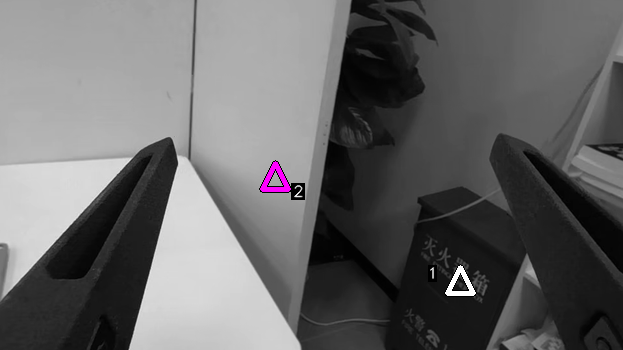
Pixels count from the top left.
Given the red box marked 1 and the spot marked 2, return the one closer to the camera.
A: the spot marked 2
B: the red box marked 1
A

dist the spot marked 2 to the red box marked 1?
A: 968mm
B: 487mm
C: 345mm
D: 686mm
D

